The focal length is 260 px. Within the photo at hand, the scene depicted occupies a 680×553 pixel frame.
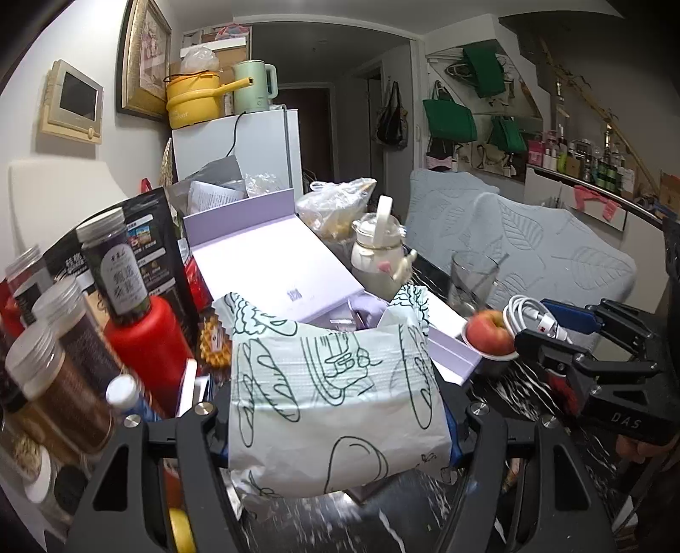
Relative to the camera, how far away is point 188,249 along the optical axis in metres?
0.515

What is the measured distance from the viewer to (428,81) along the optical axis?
1472 mm

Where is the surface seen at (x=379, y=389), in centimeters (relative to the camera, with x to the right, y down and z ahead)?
(1.1, 2.8, 6.8)

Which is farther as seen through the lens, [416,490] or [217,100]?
[217,100]

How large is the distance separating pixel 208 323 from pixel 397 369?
378mm

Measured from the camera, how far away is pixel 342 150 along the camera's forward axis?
133.31 inches

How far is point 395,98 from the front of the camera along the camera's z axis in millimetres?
1823

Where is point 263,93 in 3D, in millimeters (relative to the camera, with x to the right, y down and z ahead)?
(-301, -774, 800)

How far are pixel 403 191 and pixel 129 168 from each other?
2137 mm

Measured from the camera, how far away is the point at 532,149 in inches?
46.76

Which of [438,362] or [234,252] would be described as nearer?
[438,362]

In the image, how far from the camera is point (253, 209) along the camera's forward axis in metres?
0.450

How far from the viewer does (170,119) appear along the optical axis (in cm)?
68.3

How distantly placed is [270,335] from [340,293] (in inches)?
13.32

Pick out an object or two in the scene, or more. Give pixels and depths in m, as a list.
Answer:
- pale printed packet (336, 383): 0.068 m

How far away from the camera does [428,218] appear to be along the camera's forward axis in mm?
937

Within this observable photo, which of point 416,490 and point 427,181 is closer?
point 416,490

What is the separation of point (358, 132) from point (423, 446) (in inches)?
139.06
